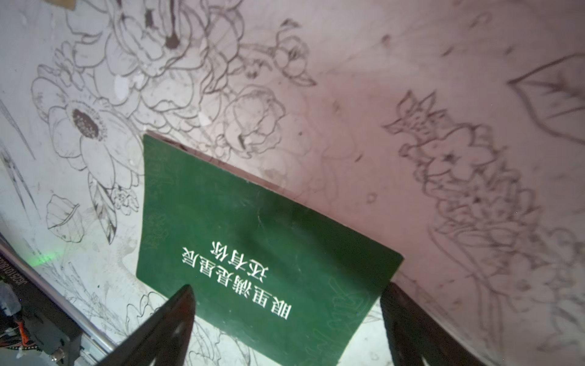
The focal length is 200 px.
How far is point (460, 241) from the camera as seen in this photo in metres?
0.082

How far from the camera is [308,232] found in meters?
0.100

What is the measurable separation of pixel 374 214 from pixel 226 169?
0.242 feet

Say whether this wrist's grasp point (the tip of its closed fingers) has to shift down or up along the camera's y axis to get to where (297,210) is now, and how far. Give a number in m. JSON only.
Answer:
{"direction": "up", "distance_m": 0.037}

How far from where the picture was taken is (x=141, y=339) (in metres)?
0.065

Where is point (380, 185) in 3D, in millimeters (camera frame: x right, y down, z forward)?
(39, 3, 85)

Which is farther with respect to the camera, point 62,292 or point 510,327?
point 62,292

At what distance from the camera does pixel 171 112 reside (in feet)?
0.353

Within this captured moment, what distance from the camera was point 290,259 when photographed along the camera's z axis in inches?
4.21

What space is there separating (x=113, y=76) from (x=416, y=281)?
182 mm

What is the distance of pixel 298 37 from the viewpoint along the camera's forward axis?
0.081 metres

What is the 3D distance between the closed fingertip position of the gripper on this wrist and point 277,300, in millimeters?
26

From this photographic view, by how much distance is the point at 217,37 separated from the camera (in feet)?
0.297

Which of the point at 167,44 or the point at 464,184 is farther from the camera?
the point at 167,44

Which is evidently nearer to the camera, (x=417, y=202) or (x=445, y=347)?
(x=445, y=347)

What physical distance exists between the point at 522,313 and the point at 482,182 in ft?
0.178

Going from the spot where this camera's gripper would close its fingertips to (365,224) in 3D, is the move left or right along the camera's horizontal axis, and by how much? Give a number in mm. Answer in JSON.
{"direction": "right", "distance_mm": 34}

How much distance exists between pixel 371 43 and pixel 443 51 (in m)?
0.023

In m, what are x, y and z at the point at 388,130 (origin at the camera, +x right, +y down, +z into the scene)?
(0.039, -0.018, 0.080)

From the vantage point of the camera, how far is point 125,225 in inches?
5.64

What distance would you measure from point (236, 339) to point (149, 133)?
0.437 ft

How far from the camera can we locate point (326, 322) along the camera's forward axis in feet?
0.362

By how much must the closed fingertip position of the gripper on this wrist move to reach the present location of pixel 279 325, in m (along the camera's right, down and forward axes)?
(-0.005, 0.030, 0.026)

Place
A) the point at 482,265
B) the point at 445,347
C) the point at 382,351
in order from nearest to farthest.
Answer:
the point at 445,347 < the point at 482,265 < the point at 382,351

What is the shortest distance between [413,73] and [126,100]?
14.1 cm

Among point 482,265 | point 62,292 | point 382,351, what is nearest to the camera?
point 482,265

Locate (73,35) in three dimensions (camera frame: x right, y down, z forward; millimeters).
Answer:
(-120, -75, 115)
